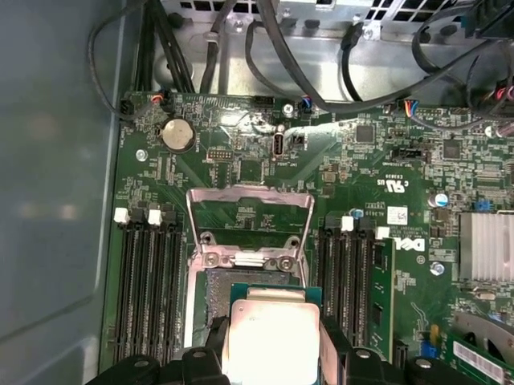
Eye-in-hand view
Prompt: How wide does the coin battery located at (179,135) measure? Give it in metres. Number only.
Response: 0.022

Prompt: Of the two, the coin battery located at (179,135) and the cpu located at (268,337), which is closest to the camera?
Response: cpu

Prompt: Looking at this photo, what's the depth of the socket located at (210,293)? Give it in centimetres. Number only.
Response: 19.8

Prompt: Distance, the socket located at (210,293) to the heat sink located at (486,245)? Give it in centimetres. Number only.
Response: 17.3

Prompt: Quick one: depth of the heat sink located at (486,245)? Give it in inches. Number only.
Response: 7.7

